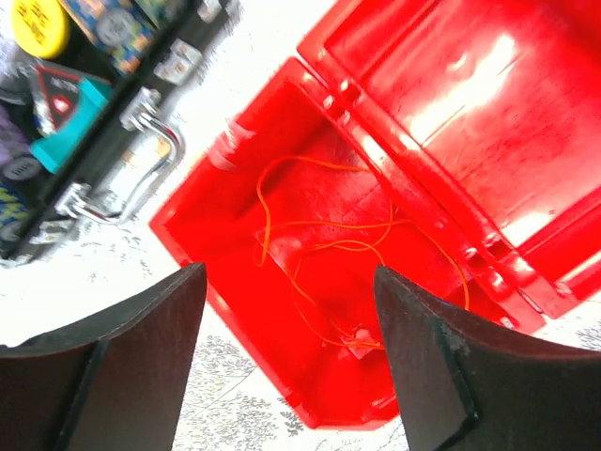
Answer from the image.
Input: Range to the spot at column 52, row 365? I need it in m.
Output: Close to 0.056 meters.
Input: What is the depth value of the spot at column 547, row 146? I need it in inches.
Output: I'd estimate 7.9 inches.
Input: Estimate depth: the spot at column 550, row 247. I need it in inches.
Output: That's 7.8 inches.
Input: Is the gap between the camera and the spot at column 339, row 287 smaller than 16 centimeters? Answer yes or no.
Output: No.
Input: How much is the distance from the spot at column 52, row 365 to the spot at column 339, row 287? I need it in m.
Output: That's roughly 0.206 meters.
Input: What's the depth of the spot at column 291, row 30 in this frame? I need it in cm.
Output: Roughly 24.2 centimeters from the viewpoint.
